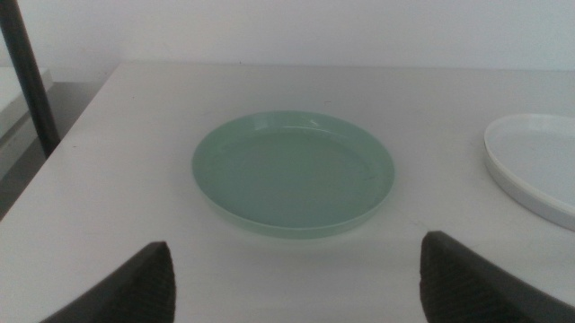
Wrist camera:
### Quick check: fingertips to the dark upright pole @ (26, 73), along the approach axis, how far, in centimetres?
27.0 cm.

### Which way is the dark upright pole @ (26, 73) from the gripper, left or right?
Left.

